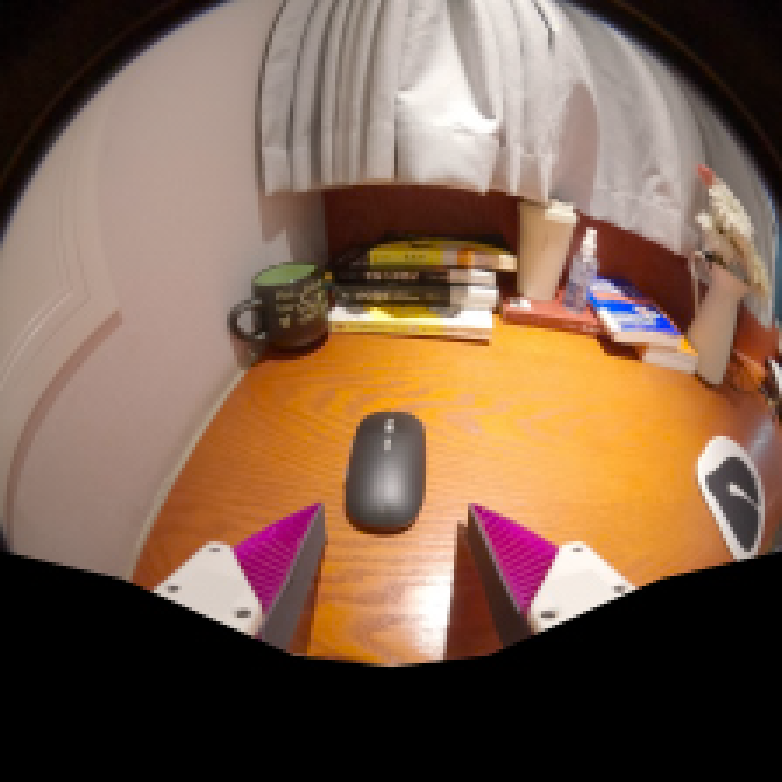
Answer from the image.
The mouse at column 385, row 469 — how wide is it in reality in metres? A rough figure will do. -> 0.05m
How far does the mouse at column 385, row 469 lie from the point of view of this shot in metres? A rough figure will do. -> 0.21m
